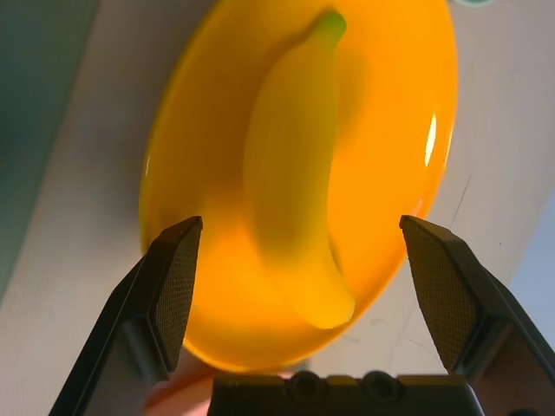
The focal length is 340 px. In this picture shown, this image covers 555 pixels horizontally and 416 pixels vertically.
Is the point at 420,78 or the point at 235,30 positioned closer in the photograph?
the point at 235,30

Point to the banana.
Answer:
(295,199)

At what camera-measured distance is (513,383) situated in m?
0.071

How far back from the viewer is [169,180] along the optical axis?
0.414ft

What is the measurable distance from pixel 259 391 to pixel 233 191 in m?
0.098

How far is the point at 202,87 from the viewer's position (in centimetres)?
12.6

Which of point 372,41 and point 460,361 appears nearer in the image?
point 460,361

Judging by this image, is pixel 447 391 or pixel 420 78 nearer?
pixel 447 391

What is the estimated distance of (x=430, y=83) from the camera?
20.7cm

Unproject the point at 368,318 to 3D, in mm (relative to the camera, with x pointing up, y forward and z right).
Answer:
(-91, 277, 78)

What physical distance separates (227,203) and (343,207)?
9.0cm

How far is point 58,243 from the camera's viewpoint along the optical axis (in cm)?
12.4

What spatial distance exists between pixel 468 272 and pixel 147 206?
4.00 inches

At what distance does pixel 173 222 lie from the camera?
5.14 inches

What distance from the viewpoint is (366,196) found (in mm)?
221

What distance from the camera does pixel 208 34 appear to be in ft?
0.394

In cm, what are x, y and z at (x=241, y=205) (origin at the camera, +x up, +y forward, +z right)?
(0.1, 15.6, -1.4)

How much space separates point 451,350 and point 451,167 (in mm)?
235
